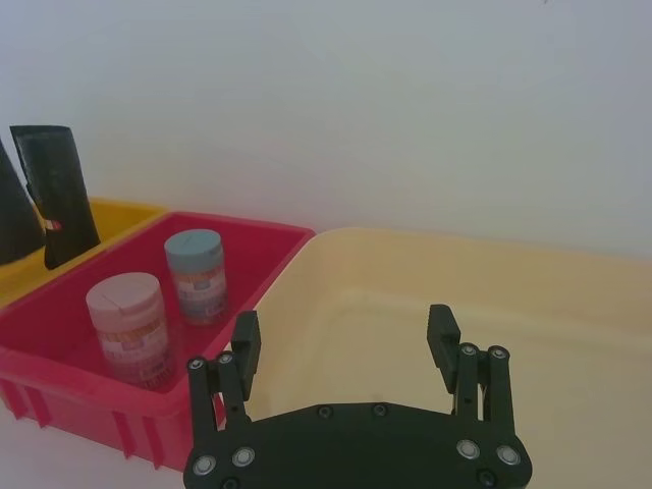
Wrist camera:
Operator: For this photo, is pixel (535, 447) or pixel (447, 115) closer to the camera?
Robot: pixel (535, 447)
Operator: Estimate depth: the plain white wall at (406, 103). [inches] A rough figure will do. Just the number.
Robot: 14
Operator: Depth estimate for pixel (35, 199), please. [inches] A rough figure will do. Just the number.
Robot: 15
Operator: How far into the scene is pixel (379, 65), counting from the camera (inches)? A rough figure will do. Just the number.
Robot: 14
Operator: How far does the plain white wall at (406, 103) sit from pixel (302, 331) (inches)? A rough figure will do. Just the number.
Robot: 9
